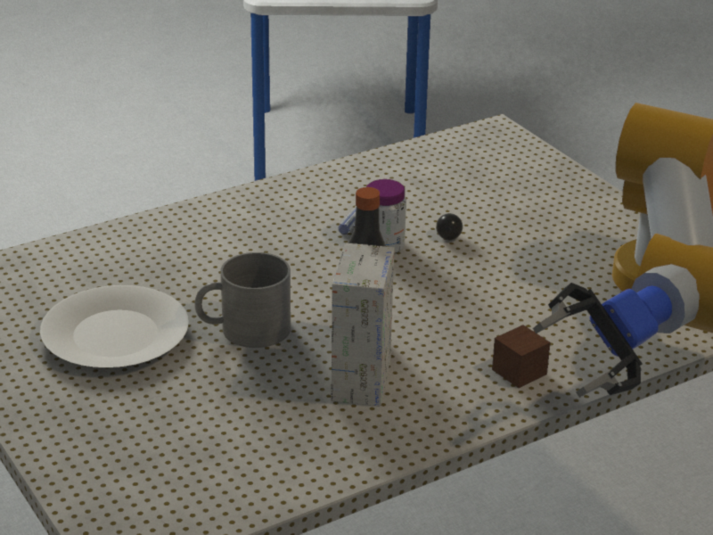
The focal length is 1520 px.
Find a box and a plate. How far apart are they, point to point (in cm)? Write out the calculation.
Box: at (362, 324), depth ~ 183.5 cm
Plate: at (114, 325), depth ~ 203.2 cm
Difference in the image plane ~ 33.2 cm
Depth difference = 203.2 - 183.5 = 19.7 cm
Distance = sqrt(difference in the image plane**2 + depth difference**2) = sqrt(33.2**2 + 19.7**2) = 38.6 cm
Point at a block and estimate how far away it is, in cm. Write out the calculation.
Pixel: (520, 356)
Edge pixels: (517, 387), (523, 325)
Size in pixels = sqrt((523 - 517)**2 + (387 - 325)**2) = 62 px
Physical size ~ 8.3 cm
Distance from the camera = focal length * physical size / size in pixels = 1520 * 8.3 / 62 = 203.5 cm
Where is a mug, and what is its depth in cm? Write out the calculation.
Pixel: (252, 306)
Edge pixels: (242, 253), (242, 346)
Size in pixels = 346 - 253 = 93 px
Physical size ~ 12.5 cm
Distance from the camera = focal length * physical size / size in pixels = 1520 * 12.5 / 93 = 204.3 cm
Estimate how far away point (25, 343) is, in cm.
200.1
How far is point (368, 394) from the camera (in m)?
1.89
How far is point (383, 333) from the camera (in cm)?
185.1
